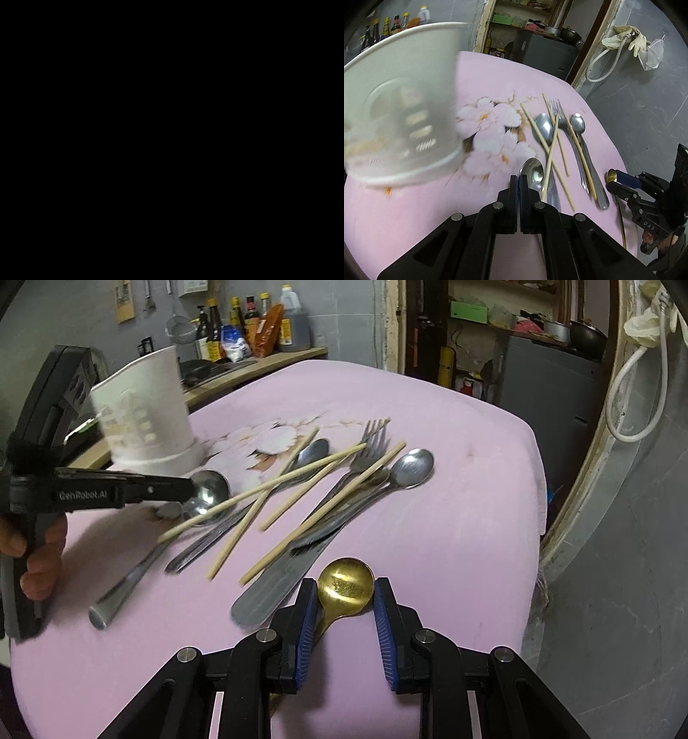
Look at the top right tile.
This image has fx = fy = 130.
<question>depth of the pink-clothed worktop @ <419, 214>
A: 86 mm
B: 39 mm
C: 58 mm
D: 26 mm</question>
<answer>A</answer>
<question>Compute the depth of the point at <549, 73> in camera coordinates.
A: 1094 mm
B: 2230 mm</question>
<answer>A</answer>
<question>How far is the point at <424, 128> away from the pink-clothed worktop @ <419, 214>?
A: 150 mm
B: 83 mm</question>
<answer>B</answer>
<question>Taking depth into account, what's the distance between the point at <454, 116> and the point at <567, 73>?
A: 641 mm
B: 1349 mm
C: 2838 mm
D: 305 mm</question>
<answer>B</answer>
<question>Can you tell how far the point at <567, 73> is from the camera?
A: 2404 mm
B: 5199 mm
C: 1112 mm</question>
<answer>C</answer>
<question>How far do you reckon the point at <552, 231> is from the point at <549, 73>?
A: 2773 mm
B: 1299 mm</question>
<answer>B</answer>
<question>How far away from the viewer does the point at <454, 116> sit?
A: 97 mm
B: 208 mm
C: 449 mm</question>
<answer>A</answer>
